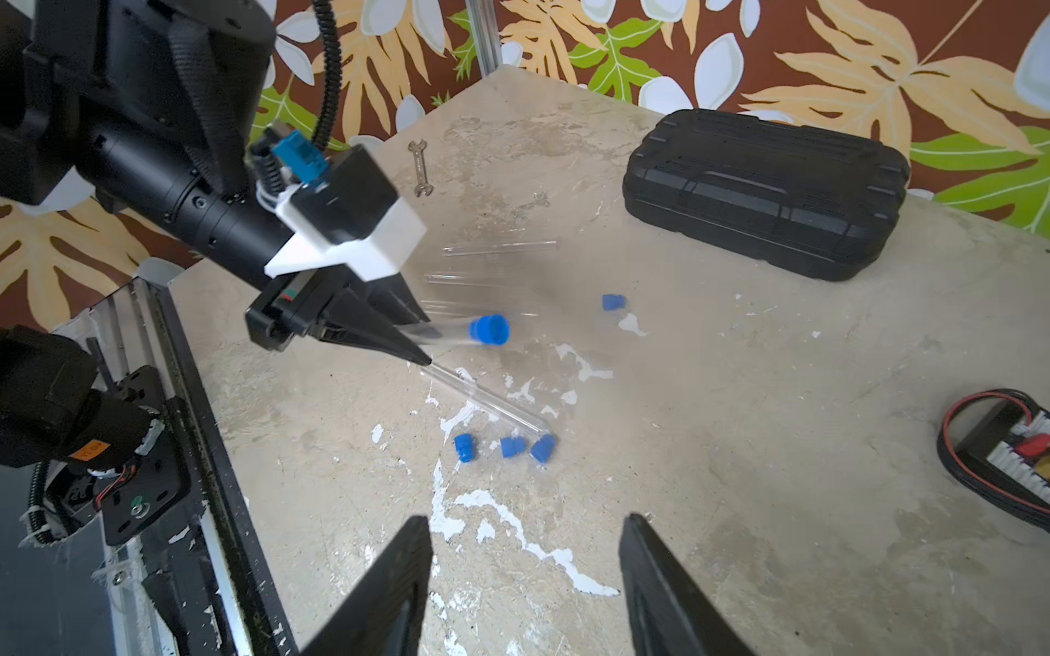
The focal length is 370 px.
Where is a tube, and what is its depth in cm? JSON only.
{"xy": [479, 247], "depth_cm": 47.8}
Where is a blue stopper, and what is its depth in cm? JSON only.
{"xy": [490, 329], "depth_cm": 20.9}
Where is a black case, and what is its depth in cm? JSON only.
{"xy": [789, 194], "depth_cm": 34.5}
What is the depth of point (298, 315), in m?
0.20
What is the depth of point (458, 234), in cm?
49.8
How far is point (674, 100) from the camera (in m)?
0.56
